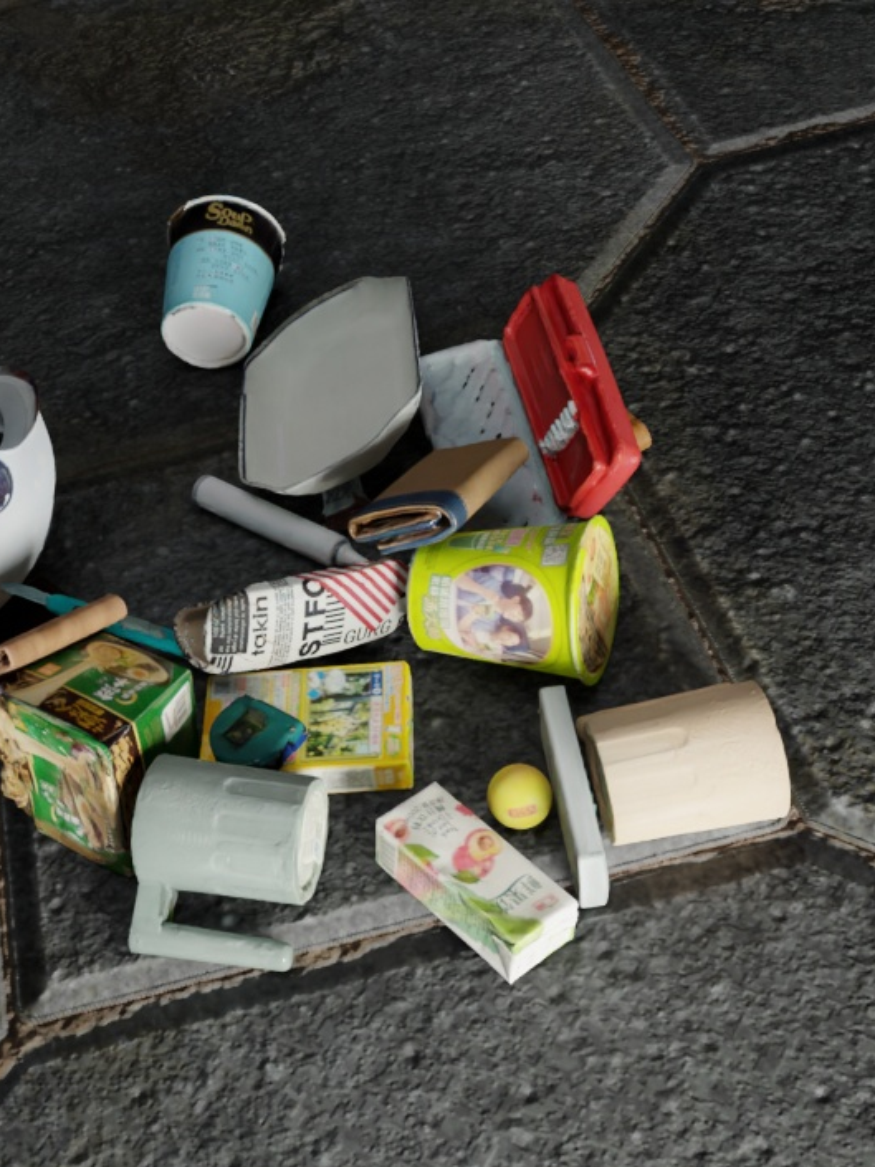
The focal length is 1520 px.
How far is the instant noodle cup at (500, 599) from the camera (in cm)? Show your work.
Edge pixels: (406, 597), (619, 596)
Physical size ≈ 14.4 cm
Size in the image = sqrt((619 - 406)^2 + (597 - 596)^2) = 213 px
Distance = focal length * physical size / size in the image = 1520 * 14.4 / 213 = 102.8 cm
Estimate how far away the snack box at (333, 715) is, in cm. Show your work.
Edge pixels: (203, 735), (414, 724)
Physical size ≈ 14.1 cm
Size in the image = sqrt((414 - 203)^2 + (735 - 724)^2) = 211 px
Distance = focal length * physical size / size in the image = 1520 * 14.1 / 211 = 101.6 cm
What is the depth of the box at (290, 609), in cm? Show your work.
Edge pixels: (177, 642), (405, 591)
Physical size ≈ 16.1 cm
Size in the image = sqrt((405 - 177)^2 + (642 - 591)^2) = 234 px
Distance = focal length * physical size / size in the image = 1520 * 16.1 / 234 = 104.6 cm
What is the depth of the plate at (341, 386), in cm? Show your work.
Edge pixels: (328, 292), (326, 491)
Physical size ≈ 15.9 cm
Size in the image = sqrt((328 - 326)^2 + (491 - 292)^2) = 199 px
Distance = focal length * physical size / size in the image = 1520 * 15.9 / 199 = 121.4 cm
